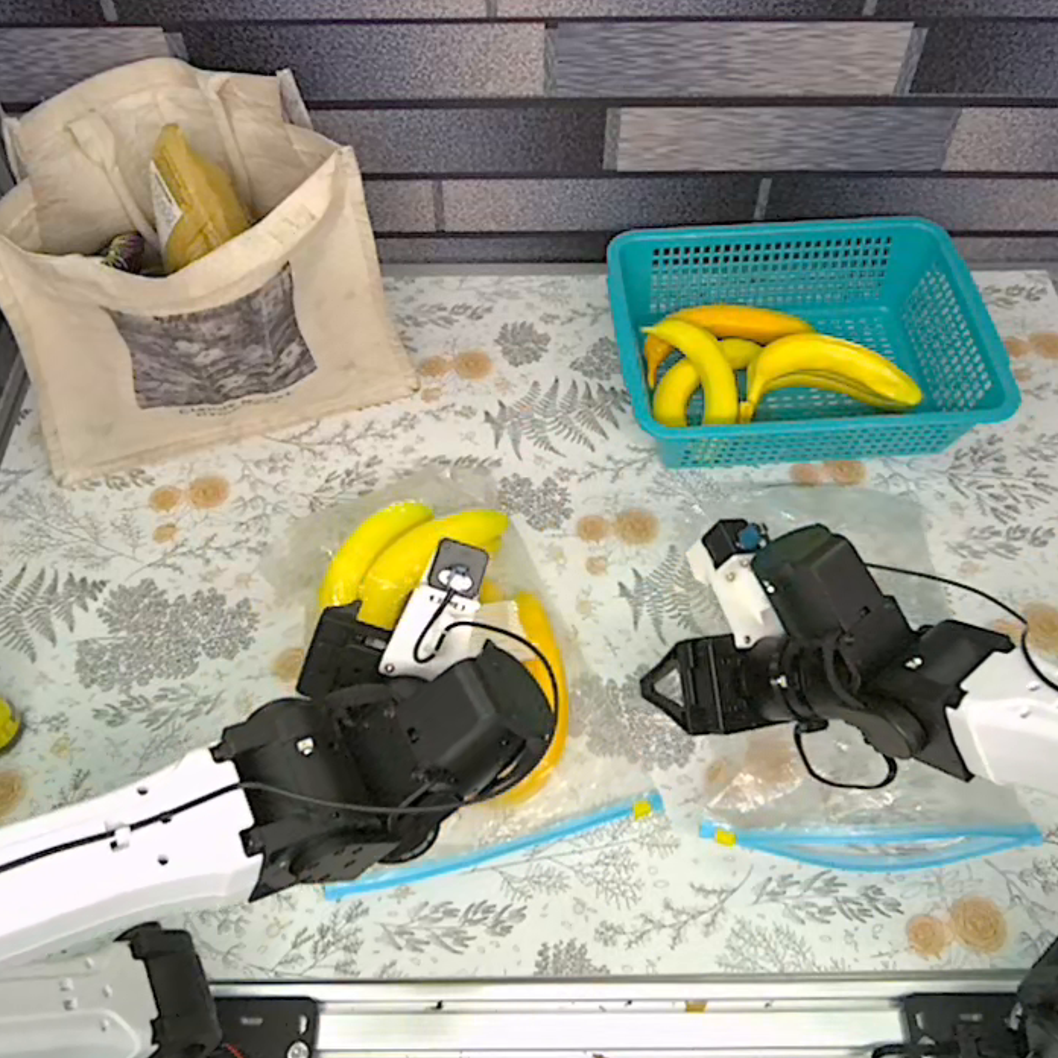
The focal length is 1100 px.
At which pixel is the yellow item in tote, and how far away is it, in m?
(212, 207), 0.957 m
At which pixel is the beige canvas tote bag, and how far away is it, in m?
(295, 321), 0.986 m
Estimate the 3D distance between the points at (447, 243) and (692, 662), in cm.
62.4
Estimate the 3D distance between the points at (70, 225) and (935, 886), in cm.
92.3
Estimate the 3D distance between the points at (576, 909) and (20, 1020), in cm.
39.9
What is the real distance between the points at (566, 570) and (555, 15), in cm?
51.6
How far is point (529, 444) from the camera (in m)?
1.09
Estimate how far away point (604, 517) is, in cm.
103.5
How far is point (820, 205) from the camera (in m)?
1.22
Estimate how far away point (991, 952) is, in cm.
79.9
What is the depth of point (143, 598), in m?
0.98
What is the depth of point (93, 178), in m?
1.02
